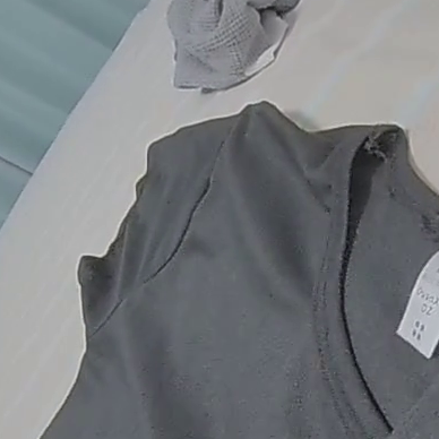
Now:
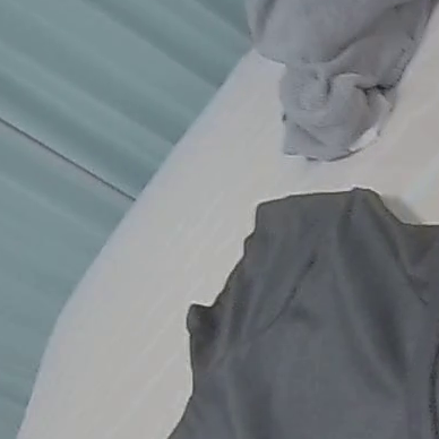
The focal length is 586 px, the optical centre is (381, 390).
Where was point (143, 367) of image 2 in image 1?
[41, 334]
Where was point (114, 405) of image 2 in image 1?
[16, 379]
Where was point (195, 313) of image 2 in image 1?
[87, 266]
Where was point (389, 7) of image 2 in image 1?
out of view
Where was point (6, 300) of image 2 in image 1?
out of view
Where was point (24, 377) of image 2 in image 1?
out of view
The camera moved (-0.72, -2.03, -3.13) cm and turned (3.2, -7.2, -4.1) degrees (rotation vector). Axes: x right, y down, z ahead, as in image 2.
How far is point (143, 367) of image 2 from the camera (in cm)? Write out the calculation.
In image 1: (41, 334)
Lens distortion: too large to triangulate
Depth by eye ~ 58.3 cm
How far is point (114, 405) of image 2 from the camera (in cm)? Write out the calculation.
In image 1: (16, 379)
Lens distortion: too large to triangulate
Depth by eye ~ 60.7 cm
